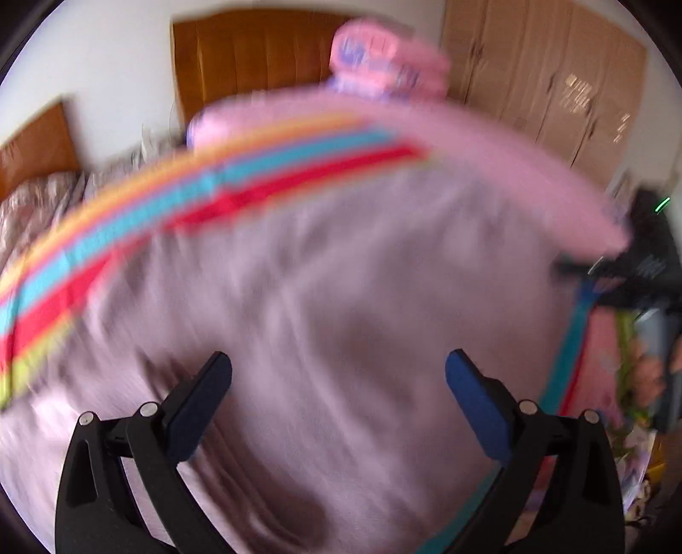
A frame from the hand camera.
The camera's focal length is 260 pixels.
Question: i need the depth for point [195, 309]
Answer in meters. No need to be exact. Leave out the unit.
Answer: 0.15

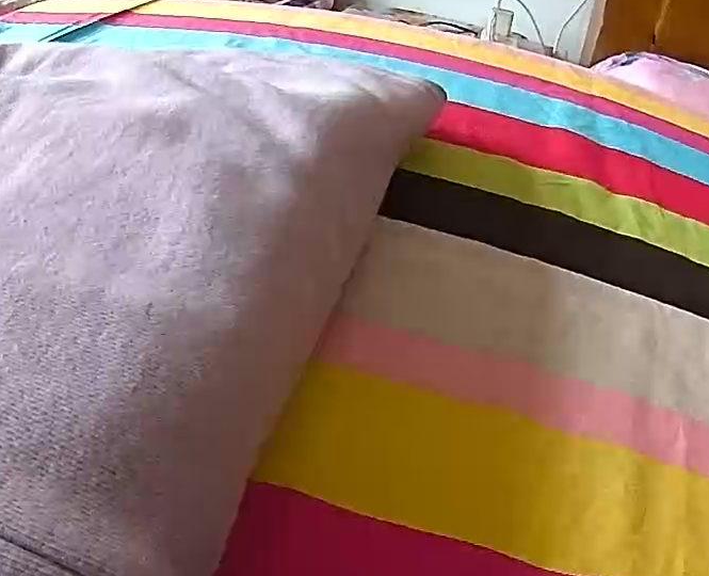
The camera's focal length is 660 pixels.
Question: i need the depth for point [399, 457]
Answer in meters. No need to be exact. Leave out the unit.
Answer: 0.16

